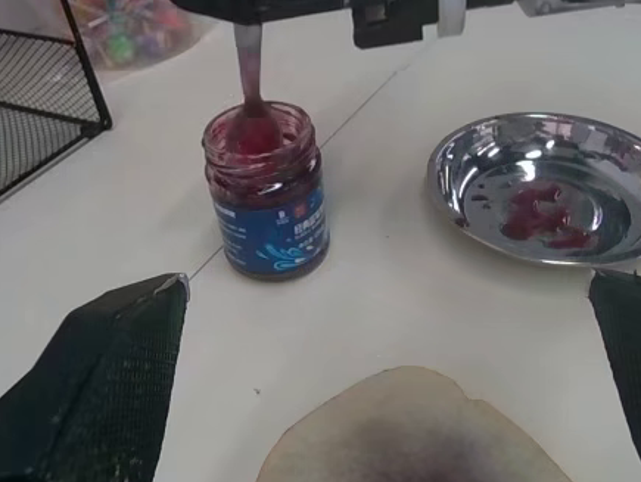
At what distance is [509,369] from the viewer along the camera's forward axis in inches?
10.09

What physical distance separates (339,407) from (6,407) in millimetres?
186

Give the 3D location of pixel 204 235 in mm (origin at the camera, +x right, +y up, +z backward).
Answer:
(-68, 3, -346)

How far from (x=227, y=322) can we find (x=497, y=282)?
0.453ft

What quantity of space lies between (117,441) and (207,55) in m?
0.52

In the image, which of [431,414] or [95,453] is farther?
[431,414]

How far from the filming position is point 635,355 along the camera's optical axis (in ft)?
0.28

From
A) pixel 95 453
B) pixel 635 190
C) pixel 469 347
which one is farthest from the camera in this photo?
pixel 635 190

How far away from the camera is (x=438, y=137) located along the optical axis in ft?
1.32

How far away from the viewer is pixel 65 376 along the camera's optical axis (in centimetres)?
6.6

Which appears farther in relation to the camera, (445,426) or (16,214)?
(16,214)

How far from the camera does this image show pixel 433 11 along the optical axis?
0.22m

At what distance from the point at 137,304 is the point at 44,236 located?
31.4cm

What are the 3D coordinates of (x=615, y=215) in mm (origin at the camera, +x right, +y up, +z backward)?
(164, 14, -318)

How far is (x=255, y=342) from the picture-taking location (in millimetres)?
282

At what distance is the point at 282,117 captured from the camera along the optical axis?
0.28 meters

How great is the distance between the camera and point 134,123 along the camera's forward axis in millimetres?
458
